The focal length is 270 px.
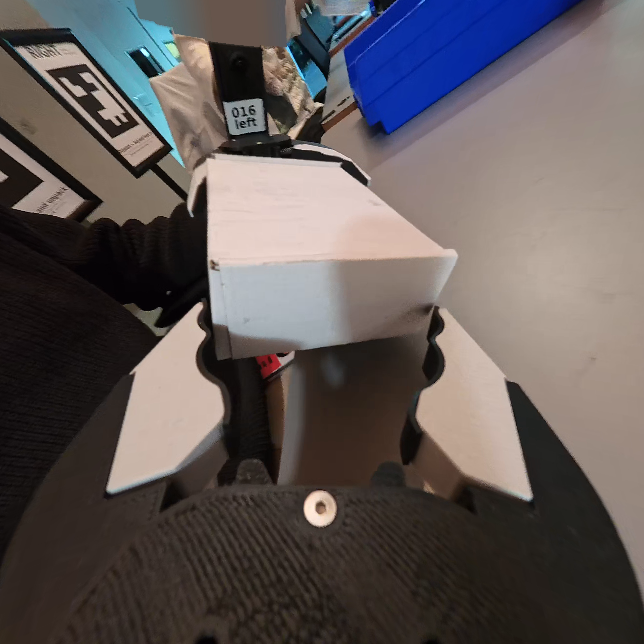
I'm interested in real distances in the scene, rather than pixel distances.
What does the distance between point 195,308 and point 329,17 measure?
15.449ft

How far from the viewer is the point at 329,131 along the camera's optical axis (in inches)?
23.83

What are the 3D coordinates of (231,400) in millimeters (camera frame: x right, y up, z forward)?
(-98, -86, 294)

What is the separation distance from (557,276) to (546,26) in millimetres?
403

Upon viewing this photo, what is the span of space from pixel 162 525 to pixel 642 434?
0.160m

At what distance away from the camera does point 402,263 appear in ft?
0.376

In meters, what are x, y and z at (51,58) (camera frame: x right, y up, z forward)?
(-0.619, 0.604, 0.619)

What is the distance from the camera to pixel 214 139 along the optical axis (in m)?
1.034

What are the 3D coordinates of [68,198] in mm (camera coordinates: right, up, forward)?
(-577, 281, 615)

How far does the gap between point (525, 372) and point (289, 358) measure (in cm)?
25.1

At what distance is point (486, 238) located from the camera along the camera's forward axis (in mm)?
197

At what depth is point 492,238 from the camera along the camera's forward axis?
0.194 m

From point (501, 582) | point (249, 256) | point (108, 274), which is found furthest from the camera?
point (108, 274)

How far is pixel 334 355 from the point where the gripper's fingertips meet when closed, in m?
0.076

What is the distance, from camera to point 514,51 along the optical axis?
0.338 meters

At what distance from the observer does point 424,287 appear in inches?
5.01

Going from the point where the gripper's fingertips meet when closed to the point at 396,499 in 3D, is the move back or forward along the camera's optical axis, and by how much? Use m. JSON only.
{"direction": "back", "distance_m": 0.101}

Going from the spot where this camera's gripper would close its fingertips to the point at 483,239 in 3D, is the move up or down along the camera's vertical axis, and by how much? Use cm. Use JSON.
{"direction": "up", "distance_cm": 4.6}

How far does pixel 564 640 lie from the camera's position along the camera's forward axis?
37 millimetres

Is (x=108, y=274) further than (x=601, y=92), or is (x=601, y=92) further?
(x=108, y=274)

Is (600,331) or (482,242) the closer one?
(600,331)

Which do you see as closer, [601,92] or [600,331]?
[600,331]

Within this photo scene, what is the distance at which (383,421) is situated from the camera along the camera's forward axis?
16.2 cm

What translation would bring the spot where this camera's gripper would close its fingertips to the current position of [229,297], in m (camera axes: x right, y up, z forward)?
(-0.036, -0.005, -0.048)

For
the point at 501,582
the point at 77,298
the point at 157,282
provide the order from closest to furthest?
the point at 501,582 → the point at 77,298 → the point at 157,282

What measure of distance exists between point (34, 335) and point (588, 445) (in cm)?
35.5

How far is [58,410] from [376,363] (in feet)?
0.798
